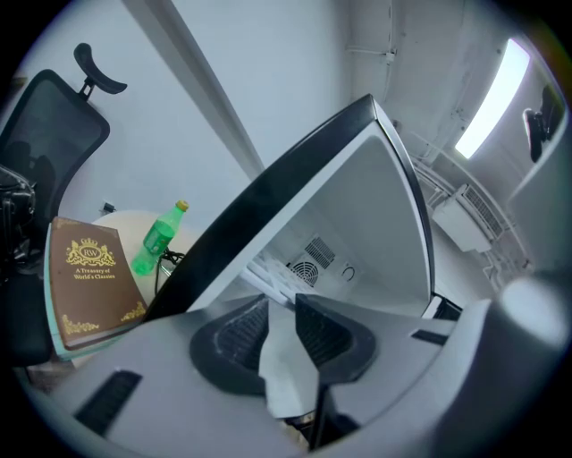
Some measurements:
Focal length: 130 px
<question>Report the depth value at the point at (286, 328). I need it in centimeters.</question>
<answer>33.5</answer>
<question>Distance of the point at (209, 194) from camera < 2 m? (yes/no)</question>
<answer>Yes</answer>
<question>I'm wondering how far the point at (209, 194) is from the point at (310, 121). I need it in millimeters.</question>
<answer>1276</answer>
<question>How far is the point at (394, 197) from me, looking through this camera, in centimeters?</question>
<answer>12.1</answer>
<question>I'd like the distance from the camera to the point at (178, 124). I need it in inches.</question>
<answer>24.1</answer>
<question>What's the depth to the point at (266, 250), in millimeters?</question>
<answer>289</answer>
